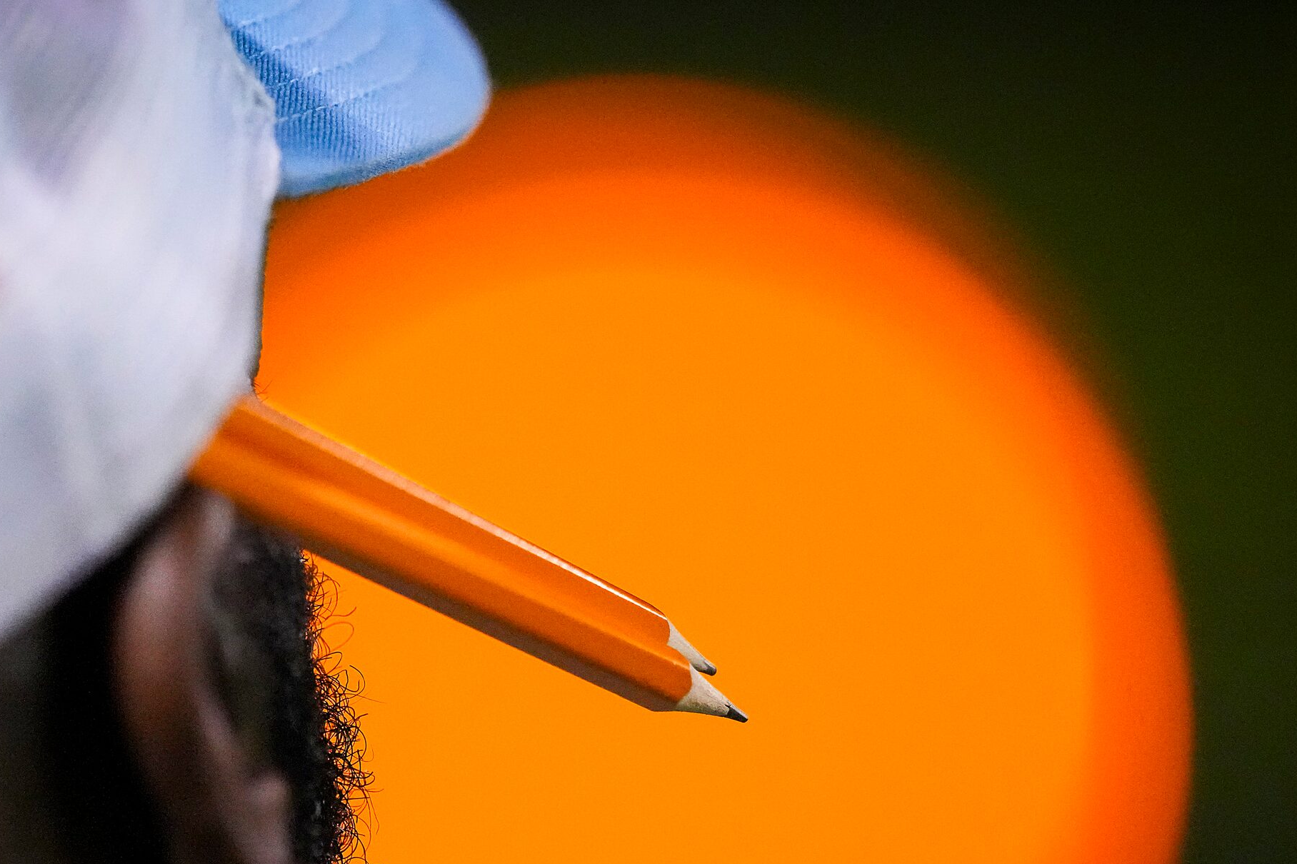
**What's the range from the camera to the orange pencil near 453,561, in centimetres?**
38.2

